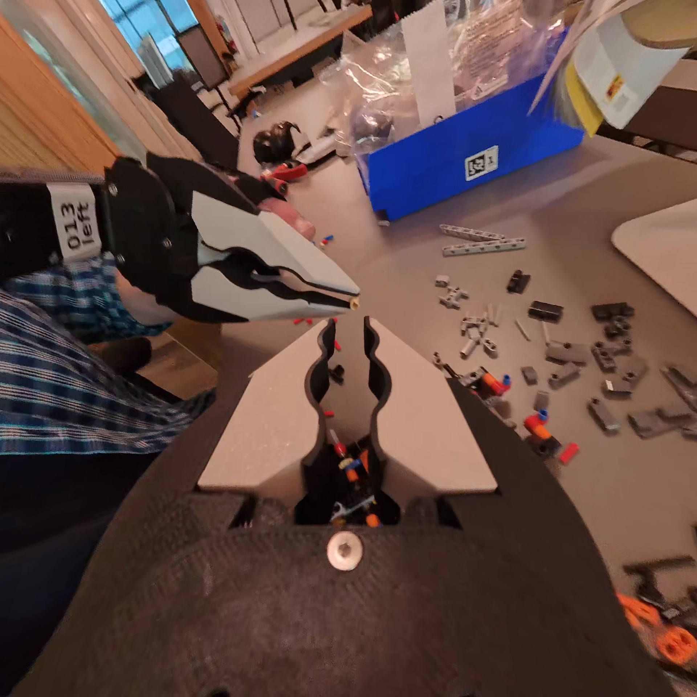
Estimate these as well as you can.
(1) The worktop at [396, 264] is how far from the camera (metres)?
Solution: 0.382
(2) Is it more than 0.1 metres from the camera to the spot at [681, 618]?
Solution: yep
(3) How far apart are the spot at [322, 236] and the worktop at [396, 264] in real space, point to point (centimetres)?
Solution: 17.0
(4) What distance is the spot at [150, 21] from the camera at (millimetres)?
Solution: 4181
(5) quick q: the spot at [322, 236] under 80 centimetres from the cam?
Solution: yep
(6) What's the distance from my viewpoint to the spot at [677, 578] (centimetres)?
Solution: 15.2
